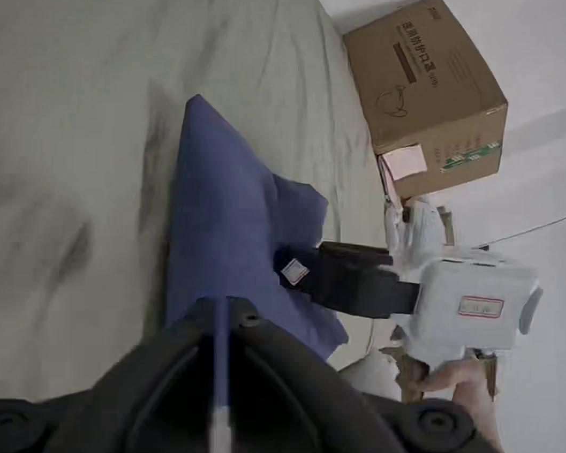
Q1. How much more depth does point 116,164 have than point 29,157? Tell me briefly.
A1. 47 mm.

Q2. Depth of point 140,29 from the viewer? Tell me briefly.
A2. It's 182 mm away.

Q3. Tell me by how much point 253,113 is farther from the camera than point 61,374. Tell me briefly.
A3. Around 194 mm, I think.

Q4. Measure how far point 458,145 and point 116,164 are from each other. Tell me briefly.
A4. 1113 mm

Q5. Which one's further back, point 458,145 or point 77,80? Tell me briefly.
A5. Point 458,145 is more distant.

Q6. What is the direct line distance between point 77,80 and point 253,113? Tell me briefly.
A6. Straight line: 195 mm.

